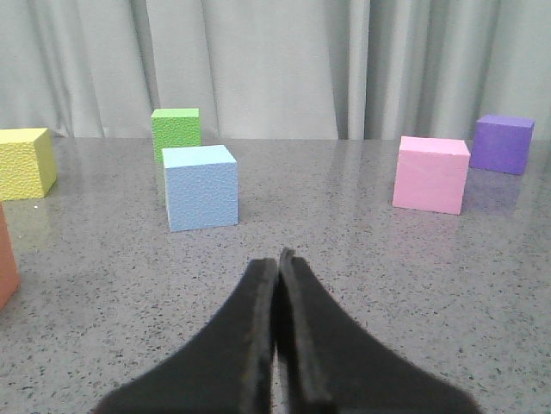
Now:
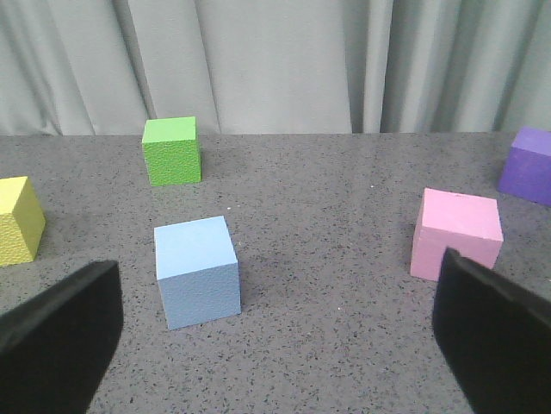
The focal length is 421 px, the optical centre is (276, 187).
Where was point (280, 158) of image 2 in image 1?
[273, 150]
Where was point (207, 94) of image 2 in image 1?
[209, 99]
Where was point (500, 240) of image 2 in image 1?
[468, 155]
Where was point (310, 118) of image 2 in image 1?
[300, 124]
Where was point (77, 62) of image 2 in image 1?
[98, 67]
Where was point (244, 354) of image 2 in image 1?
[241, 244]
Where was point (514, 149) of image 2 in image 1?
[480, 124]
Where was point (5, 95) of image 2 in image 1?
[28, 97]
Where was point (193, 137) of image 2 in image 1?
[196, 116]
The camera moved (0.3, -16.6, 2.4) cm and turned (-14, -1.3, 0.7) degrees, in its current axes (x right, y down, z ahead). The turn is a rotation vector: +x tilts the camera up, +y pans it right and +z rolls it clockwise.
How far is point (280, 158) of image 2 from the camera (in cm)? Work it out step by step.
In image 1: (273, 150)
Lens distortion: small
Without the rotation = (273, 150) rotated by (14, 1.3, -0.7) degrees = (282, 42)
Disparity in y = 42 - 158 = -116 px
Pixels from centre = 42 - 187 = -145 px
Depth = (focal length * move down - pixels from centre * move ahead) / disparity = (421 * (-16.6) - (-145) * 2.4) / (-116) = (-6988.6 - (-348)) / (-116) = -6640.6 / (-116) = 57.2 cm
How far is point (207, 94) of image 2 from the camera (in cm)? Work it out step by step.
In image 1: (209, 99)
Lens distortion: small
Without the rotation = (209, 99) rotated by (14, 1.3, -0.7) degrees = (212, -15)
Disparity in y = -15 - 94 = -109 px
Pixels from centre = -15 - 187 = -202 px
Depth = (focal length * move down - pixels from centre * move ahead) / disparity = (421 * (-16.6) - (-202) * 2.4) / (-109) = (-6988.6 - (-484.8)) / (-109) = -6503.8 / (-109) = 59.7 cm
